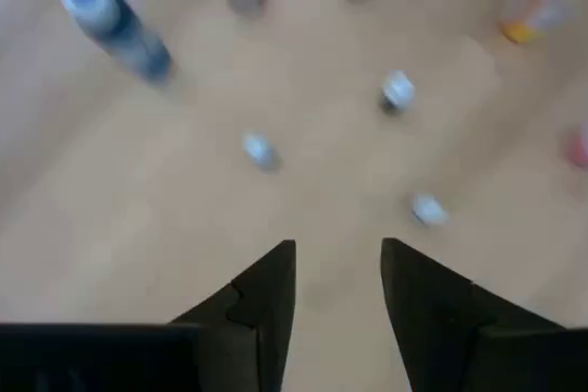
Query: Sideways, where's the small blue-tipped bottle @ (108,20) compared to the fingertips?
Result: 13.9 centimetres left.
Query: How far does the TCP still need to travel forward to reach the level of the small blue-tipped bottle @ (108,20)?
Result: 15.6 centimetres.
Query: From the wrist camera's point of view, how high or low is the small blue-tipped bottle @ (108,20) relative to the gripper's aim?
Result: 8.8 centimetres up.
